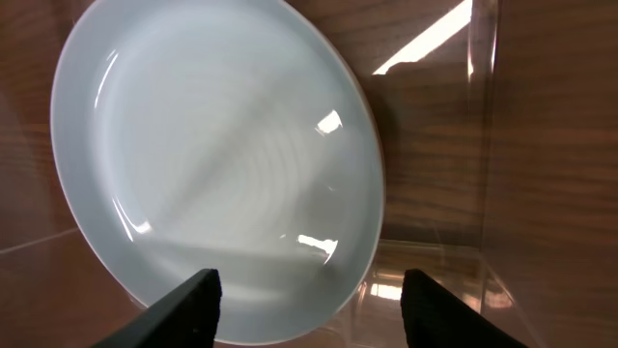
Tell me whether the white plate at pixel [217, 149] is left or right of the end effector.
Answer: To reach the white plate at pixel [217, 149], the hand has to go left.
How far does the arm still need to advance before the fingertips are even with the white plate at pixel [217, 149]? Report lengths in m.
Answer: To be level with the white plate at pixel [217, 149], the gripper must still advance 0.094 meters.
